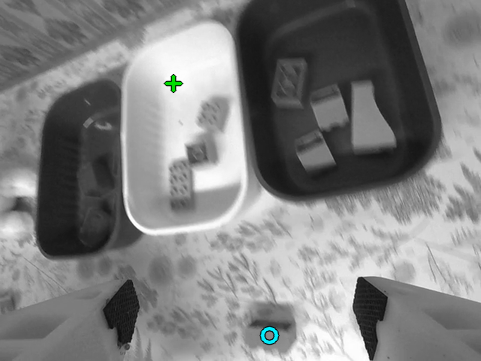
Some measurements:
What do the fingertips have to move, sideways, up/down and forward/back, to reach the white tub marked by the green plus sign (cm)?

left: 9.9 centimetres, up: 2.0 centimetres, forward: 37.4 centimetres

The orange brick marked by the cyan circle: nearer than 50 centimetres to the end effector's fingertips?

yes

